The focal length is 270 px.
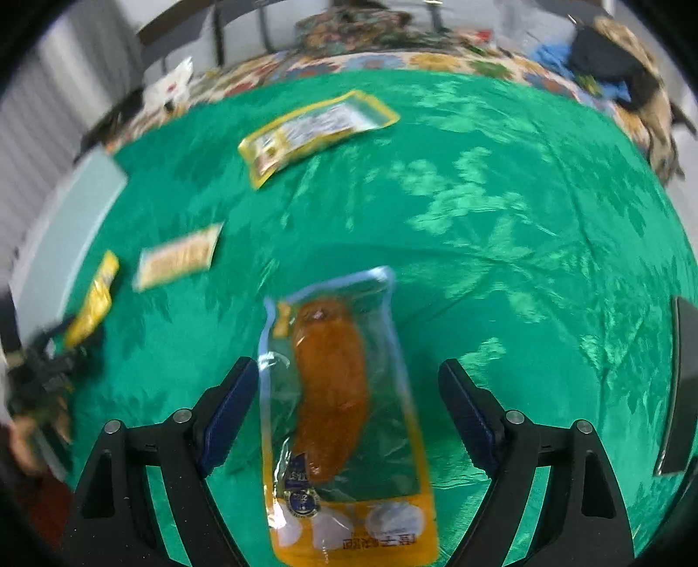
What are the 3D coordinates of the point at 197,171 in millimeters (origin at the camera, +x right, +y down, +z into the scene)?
(-185, -148, 276)

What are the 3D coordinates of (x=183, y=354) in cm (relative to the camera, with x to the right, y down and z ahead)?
(-12.0, 4.7, 16.9)

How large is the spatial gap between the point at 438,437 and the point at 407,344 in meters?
0.055

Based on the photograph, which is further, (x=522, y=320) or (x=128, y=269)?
(x=128, y=269)

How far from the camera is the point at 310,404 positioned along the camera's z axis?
127 mm

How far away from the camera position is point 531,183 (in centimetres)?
18.0

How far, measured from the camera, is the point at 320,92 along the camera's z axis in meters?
0.314

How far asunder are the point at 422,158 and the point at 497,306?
0.473 feet

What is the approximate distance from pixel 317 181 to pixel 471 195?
0.419 ft

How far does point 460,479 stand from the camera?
0.108 m

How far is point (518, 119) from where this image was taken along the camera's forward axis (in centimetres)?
22.6

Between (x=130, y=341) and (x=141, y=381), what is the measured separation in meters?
0.044

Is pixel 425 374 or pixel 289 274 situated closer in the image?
pixel 425 374

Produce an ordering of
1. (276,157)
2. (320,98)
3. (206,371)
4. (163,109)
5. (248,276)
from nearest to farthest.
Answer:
(206,371), (248,276), (276,157), (320,98), (163,109)

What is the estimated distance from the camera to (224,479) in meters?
0.125

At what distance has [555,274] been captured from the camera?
144mm

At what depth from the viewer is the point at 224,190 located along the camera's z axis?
0.242m
